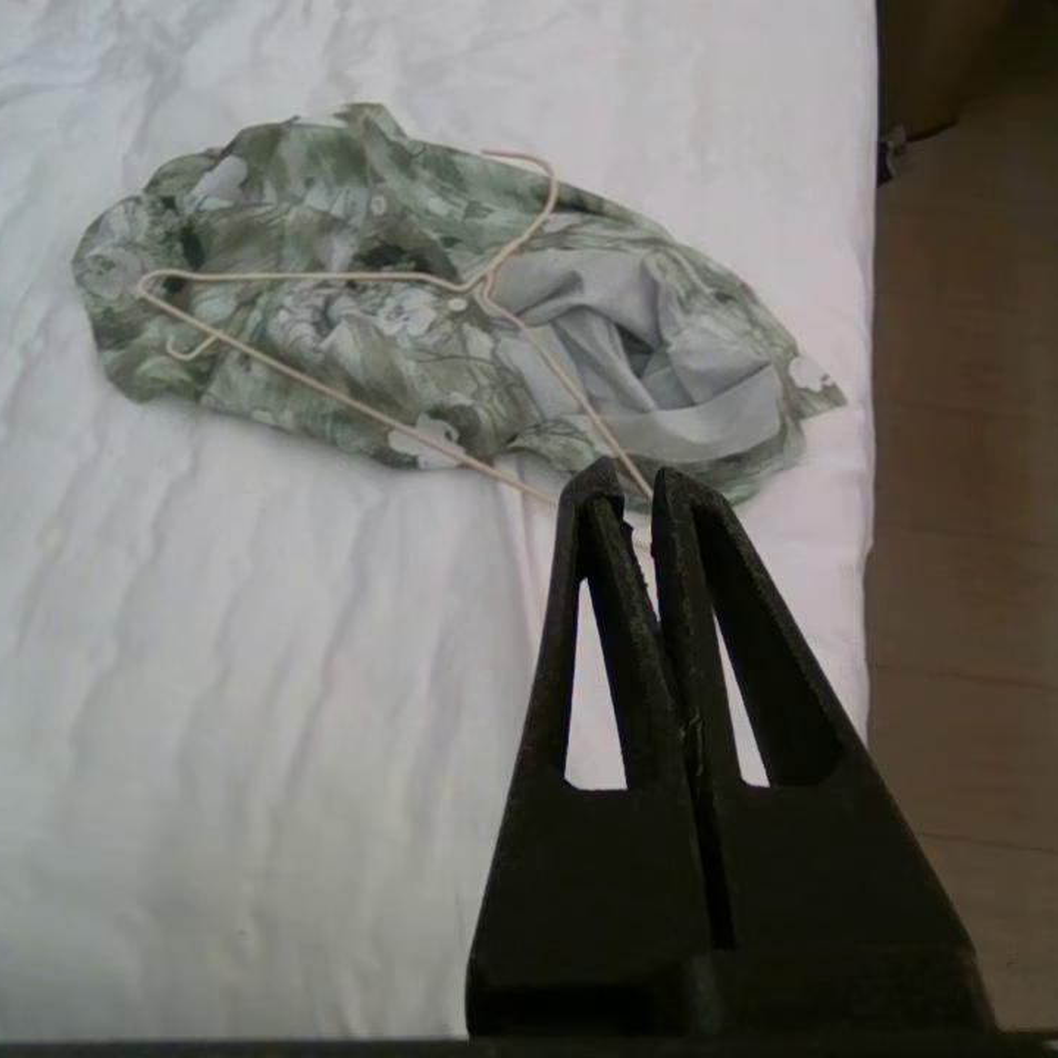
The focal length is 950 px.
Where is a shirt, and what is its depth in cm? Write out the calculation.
Location: (425, 310)
Opposite edges: (104, 213), (840, 403)
Size in the image = sqrt((840 - 104)^2 + (403 - 213)^2) = 760 px
Physical size: about 53.4 cm
Depth = focal length * physical size / size in the image = 950 * 53.4 / 760 = 66.8 cm
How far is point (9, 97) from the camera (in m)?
0.757
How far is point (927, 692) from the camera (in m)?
1.193
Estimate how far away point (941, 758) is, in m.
1.160
